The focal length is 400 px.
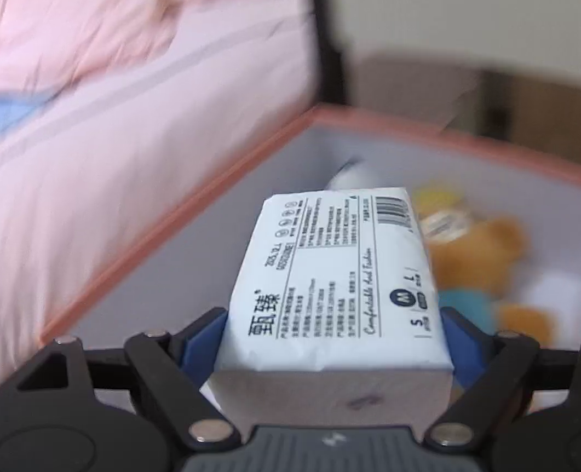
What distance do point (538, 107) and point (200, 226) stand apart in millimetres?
688

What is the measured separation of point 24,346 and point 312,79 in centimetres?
36.1

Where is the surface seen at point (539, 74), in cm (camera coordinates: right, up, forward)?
(19.2, 12.6, 25.9)

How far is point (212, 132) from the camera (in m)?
0.348

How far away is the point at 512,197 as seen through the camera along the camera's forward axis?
0.307 metres

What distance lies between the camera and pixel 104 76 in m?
0.534

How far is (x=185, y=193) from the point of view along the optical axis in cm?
32.6

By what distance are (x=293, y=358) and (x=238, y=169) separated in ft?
0.881

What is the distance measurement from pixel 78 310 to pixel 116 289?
1.39 inches

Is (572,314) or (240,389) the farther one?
(572,314)

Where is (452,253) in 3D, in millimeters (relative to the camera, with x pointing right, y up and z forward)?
(118, -14, 284)

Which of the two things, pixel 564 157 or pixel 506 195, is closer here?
pixel 506 195

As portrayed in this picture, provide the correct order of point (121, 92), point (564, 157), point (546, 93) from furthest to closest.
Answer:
point (564, 157) > point (546, 93) > point (121, 92)

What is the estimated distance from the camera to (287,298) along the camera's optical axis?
120mm

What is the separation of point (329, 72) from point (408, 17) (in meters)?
0.105

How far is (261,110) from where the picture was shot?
375 mm

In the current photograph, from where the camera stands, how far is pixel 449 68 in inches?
25.74

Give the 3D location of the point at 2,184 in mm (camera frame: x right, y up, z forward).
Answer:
(-293, 47, 336)

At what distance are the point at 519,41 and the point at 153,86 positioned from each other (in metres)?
0.365

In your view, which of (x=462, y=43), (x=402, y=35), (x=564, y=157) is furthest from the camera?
(x=564, y=157)

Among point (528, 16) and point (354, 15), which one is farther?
point (354, 15)

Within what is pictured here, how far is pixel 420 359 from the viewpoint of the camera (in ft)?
0.315

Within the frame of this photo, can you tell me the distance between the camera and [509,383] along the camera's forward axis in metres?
0.067
